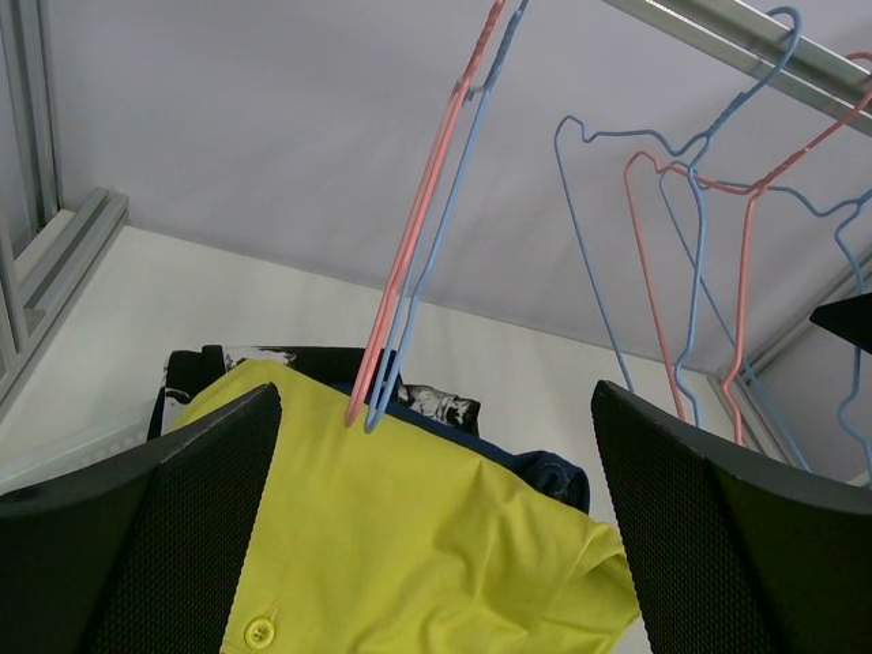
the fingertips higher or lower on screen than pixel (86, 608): higher
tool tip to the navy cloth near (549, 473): 232 millimeters
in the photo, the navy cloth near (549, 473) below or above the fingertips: below
